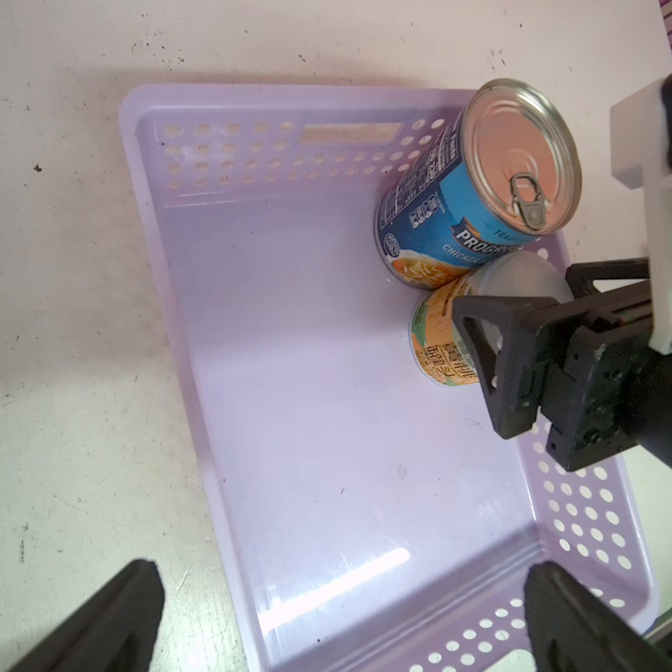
**Question:** Say whether I should move up or down, in my camera's view, to point at the blue-labelled can.
**Answer:** up

**Question:** The blue-labelled can, relative to the gripper: left side or right side?
**Answer:** right

**Question:** Say whether the arm needs to shift left or right to align with the lilac slotted plastic basket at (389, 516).
**Answer:** right

**Question:** What is the distance between the camera and the blue-labelled can?
**Answer:** roughly 21.6 centimeters

